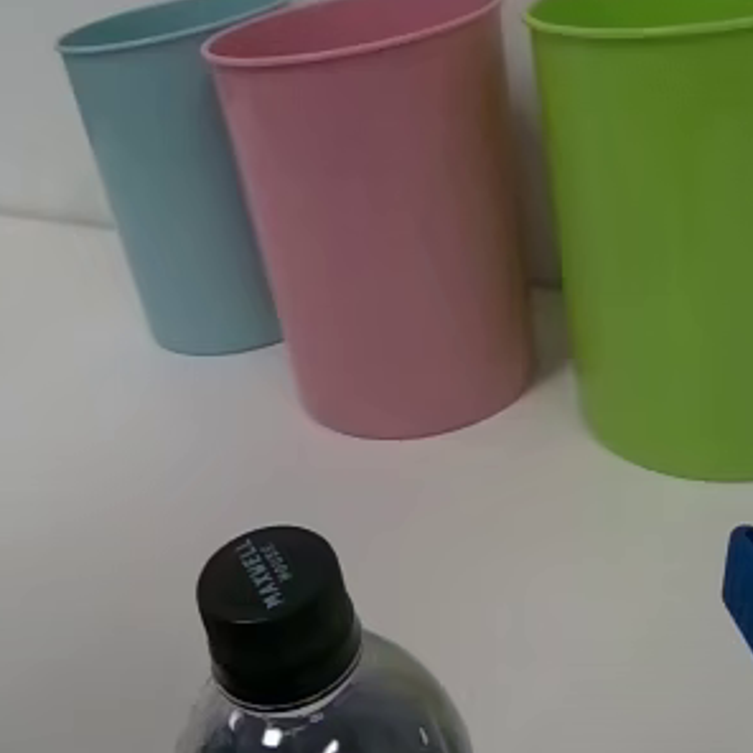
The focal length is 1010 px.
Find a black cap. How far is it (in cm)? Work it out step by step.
Pixel: (276, 609)
Edge pixels: (255, 530), (300, 702)
Size in pixels = sqrt((300 - 255)**2 + (702 - 530)**2) = 178 px
Actual size ~ 3.6 cm
Depth = focal length * actual size / size in pixels = 1010 * 3.6 / 178 = 20.4 cm
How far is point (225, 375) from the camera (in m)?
0.672
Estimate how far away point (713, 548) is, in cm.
44.3
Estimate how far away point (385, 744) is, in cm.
20.9
